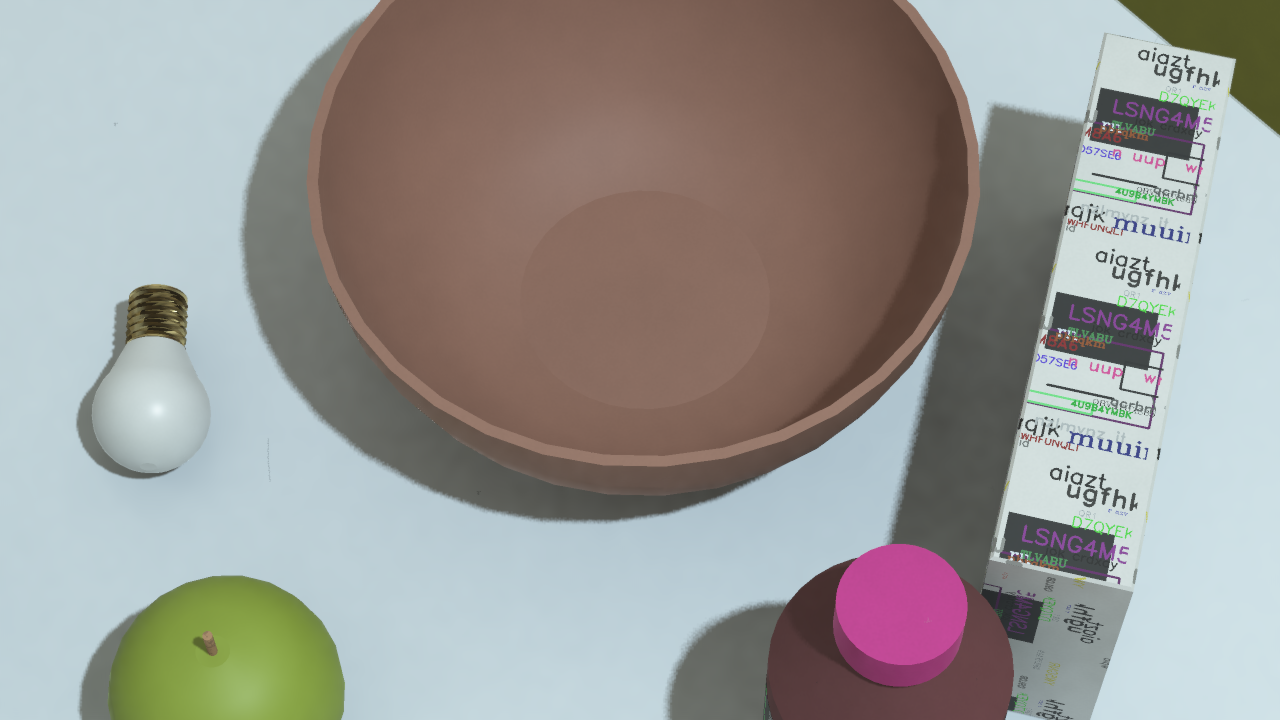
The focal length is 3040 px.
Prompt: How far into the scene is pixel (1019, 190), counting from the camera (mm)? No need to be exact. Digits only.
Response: 885

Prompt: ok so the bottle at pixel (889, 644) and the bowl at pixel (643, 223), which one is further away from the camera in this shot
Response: bowl

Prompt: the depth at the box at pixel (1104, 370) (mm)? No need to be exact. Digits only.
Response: 753

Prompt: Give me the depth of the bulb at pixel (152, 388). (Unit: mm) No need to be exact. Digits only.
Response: 820

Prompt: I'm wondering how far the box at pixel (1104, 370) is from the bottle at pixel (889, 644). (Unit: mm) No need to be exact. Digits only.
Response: 109

